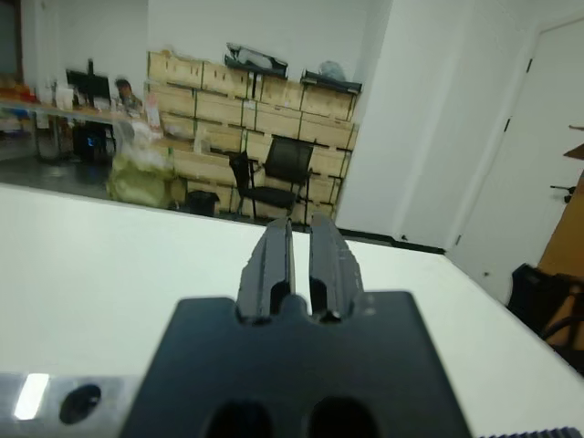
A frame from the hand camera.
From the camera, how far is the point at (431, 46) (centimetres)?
215.7 cm
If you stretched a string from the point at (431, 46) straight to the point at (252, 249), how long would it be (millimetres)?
2512 mm
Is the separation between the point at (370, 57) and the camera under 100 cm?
no
